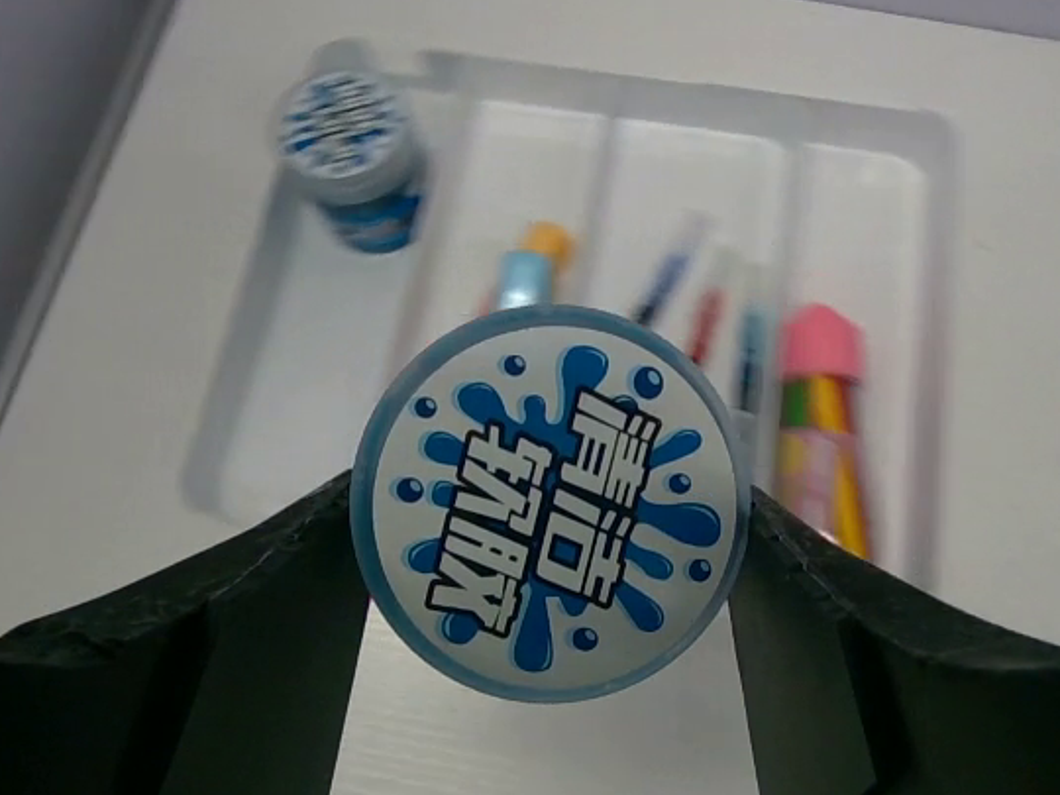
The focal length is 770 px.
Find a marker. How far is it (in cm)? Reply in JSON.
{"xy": [821, 479], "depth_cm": 34.0}
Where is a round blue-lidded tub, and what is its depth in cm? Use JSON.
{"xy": [550, 476], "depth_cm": 12.1}
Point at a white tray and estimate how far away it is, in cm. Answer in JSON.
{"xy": [825, 191], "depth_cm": 42.0}
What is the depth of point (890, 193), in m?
0.419
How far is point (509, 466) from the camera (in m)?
0.120
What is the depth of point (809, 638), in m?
0.090
